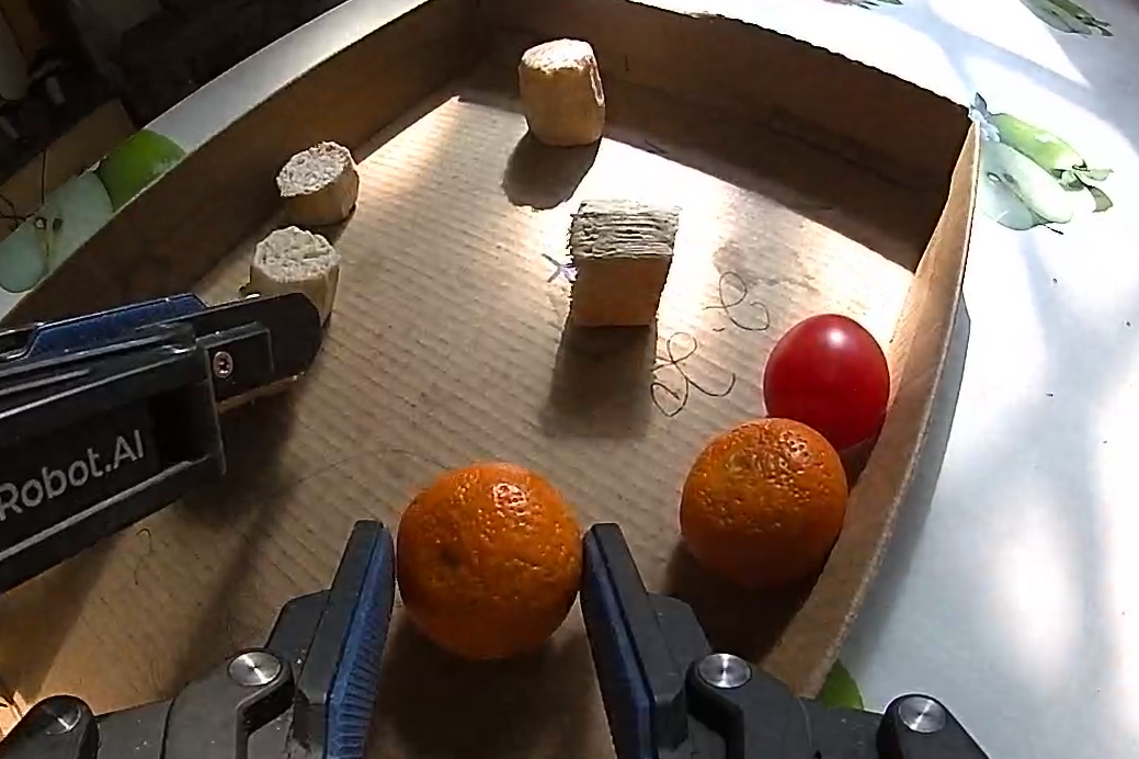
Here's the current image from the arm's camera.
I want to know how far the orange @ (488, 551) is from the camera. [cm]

~10.6 cm

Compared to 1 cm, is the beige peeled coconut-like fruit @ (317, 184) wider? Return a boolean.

true

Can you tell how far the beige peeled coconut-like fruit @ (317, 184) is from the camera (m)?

~0.199 m

